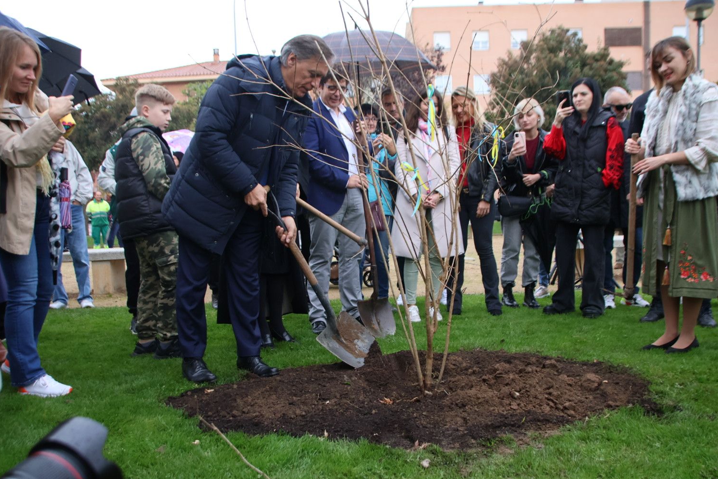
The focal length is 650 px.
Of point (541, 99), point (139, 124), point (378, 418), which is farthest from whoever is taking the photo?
point (541, 99)

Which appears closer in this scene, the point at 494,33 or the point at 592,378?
the point at 592,378

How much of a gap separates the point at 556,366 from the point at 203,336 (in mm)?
2311

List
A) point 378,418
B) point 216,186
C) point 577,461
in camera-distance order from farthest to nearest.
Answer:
point 216,186 > point 378,418 > point 577,461

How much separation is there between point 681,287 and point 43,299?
170 inches

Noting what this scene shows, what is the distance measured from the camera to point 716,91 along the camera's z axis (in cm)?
464

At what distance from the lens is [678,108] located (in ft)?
15.6

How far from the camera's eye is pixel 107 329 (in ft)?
20.4

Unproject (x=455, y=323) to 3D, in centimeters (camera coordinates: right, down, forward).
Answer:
(88, 76, 596)

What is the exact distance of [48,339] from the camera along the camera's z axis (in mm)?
5714

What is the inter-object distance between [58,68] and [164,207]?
15.9 feet

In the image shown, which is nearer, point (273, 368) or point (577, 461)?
point (577, 461)

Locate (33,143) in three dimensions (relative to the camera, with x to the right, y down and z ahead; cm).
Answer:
(-175, -51, 352)

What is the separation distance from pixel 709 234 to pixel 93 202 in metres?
15.5

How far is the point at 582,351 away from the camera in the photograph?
474cm

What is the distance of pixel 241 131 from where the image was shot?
4130mm

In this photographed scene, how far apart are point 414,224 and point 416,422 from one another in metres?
3.32

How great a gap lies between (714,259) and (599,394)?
1586 millimetres

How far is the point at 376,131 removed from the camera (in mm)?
7725

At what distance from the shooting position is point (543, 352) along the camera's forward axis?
472 cm

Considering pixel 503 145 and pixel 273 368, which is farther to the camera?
pixel 503 145

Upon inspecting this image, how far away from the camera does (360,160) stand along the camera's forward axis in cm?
546

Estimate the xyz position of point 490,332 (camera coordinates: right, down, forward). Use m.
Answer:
(1.11, 0.78, 5.50)
